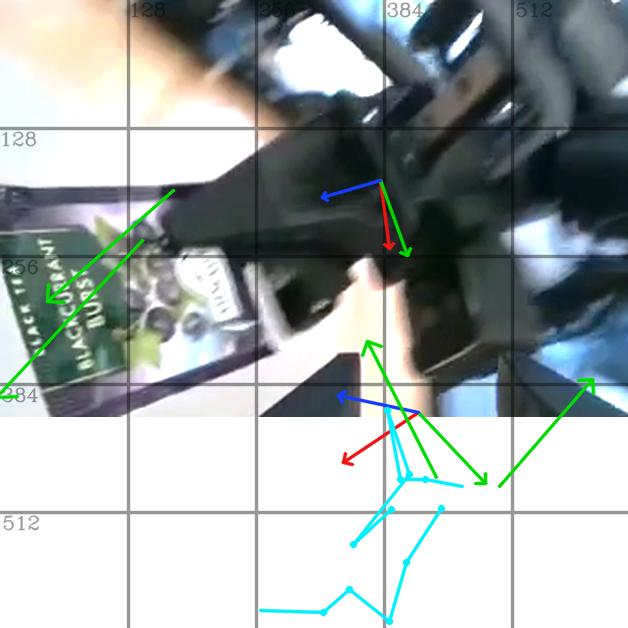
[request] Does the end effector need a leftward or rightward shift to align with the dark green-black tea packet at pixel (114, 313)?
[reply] I'm going with left.
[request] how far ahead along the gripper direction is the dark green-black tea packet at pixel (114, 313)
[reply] 0.055 m.
